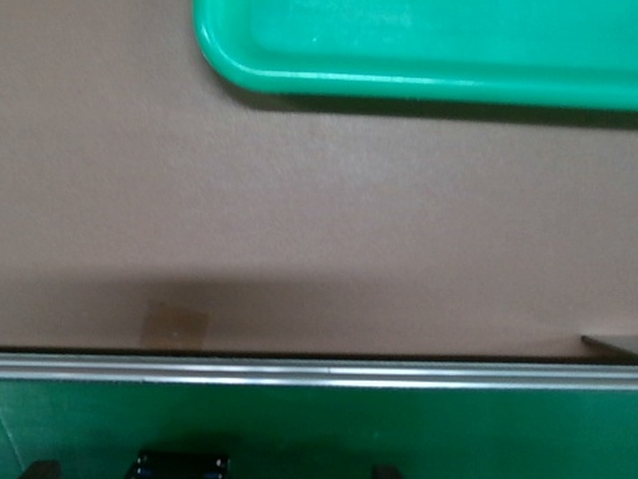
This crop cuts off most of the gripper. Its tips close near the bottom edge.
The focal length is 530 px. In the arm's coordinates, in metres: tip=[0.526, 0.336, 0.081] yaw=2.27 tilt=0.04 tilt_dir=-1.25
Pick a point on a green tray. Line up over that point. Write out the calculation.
Green tray: pixel (514, 30)
Where the gripper would land: (224, 463)
Error right in the image ≈ 0.122 m
Error up in the image ≈ 0.161 m
Image right, in the arm's axes = (cos(yaw), sin(yaw)) = (cos(2.27), sin(2.27)) = (-0.644, 0.765)
Image up, in the arm's axes = (-sin(yaw), cos(yaw)) = (-0.765, -0.644)
Move = error right × image right + error up × image up = 0.122 × (-0.644, 0.765) + 0.161 × (-0.765, -0.644) = (-0.202, -0.010) m
New position = tip + move = (0.526, 0.336) + (-0.202, -0.010) = (0.324, 0.326) m
Distance to move = √((-0.202)² + (-0.010)²) = 0.202 m
Lined up before moving (within 0.02 m)? 0.202 ≥ 0.02, so no
